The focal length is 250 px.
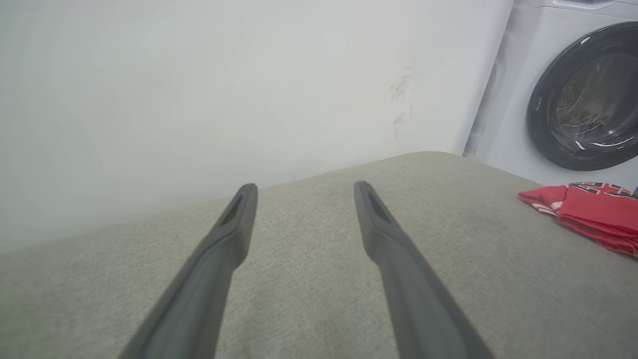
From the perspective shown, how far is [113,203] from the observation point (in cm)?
39.1

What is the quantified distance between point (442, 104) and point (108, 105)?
0.863 m

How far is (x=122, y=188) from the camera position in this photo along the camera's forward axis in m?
0.390

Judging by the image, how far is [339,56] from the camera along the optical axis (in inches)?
20.81

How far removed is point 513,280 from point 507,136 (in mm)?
905

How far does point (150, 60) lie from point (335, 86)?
0.349 meters

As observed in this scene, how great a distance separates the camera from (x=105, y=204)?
1.261 feet

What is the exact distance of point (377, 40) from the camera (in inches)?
22.39

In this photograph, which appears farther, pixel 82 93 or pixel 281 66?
pixel 281 66

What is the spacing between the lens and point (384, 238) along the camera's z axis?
0.077 m

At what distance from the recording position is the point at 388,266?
74mm

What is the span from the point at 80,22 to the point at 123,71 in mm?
70

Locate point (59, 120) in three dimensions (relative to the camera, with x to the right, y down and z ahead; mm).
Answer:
(-350, -68, 316)

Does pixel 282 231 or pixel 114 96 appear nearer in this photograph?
pixel 282 231

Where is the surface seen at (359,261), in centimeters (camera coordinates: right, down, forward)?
(3.7, 8.0, 21.5)

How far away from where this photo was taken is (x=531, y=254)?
23.9cm

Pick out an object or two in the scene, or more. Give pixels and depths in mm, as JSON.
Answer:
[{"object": "white wall", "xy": [199, 75], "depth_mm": 392}]

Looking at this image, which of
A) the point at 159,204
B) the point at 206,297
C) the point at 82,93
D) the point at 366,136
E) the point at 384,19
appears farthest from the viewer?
the point at 366,136
